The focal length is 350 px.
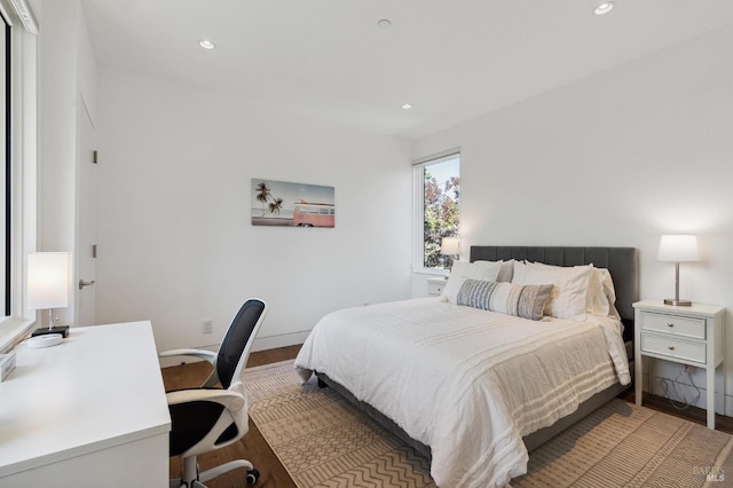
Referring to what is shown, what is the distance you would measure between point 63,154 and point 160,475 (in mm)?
2055

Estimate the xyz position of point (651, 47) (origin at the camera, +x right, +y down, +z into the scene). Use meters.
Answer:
(2.20, -1.52, 2.68)

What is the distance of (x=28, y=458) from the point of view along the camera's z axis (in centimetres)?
75

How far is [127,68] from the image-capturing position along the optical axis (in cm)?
305

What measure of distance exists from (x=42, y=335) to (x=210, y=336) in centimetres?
193

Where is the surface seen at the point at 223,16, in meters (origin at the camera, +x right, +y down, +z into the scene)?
(-0.96, -1.53, 2.34)

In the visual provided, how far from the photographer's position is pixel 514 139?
3725 millimetres

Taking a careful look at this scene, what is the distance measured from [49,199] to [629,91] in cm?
424

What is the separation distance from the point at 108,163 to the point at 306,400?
2660 millimetres

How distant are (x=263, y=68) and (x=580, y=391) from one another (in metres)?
3.38

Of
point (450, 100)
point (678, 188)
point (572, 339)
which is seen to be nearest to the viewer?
point (572, 339)

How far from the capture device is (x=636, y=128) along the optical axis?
287 cm

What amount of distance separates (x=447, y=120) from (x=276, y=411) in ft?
12.0

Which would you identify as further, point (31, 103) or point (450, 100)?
point (450, 100)

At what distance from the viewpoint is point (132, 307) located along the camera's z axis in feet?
10.4

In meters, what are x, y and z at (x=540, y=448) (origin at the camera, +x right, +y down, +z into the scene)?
(1.01, 1.19, 2.02)

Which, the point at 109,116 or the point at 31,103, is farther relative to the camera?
the point at 109,116

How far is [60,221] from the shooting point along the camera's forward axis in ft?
6.75

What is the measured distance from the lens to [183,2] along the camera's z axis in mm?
2213

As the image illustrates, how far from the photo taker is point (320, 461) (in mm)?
1938

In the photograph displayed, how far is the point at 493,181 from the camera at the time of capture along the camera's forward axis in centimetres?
394

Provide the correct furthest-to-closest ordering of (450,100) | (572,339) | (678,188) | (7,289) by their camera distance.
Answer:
(450,100) → (678,188) → (572,339) → (7,289)
